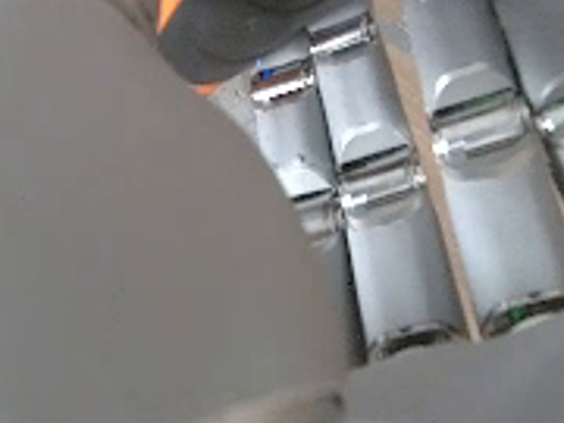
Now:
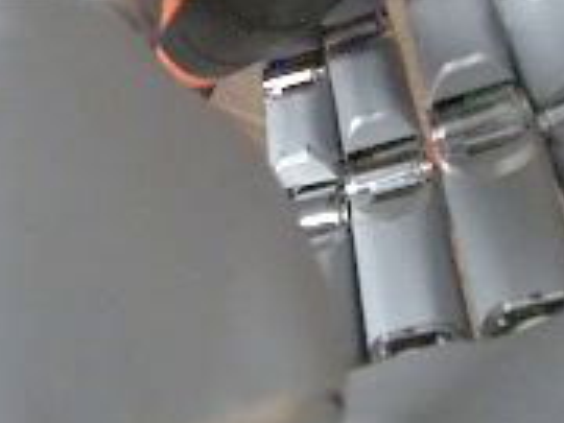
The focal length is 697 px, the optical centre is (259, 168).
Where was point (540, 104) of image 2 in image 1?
moved
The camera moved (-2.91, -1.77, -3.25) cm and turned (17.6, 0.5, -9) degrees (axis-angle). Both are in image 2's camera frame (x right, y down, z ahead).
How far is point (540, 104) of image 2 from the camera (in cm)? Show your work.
Same point in image 1: it moved, so can't triangulate
Depth by eye ≈ 10.5 cm
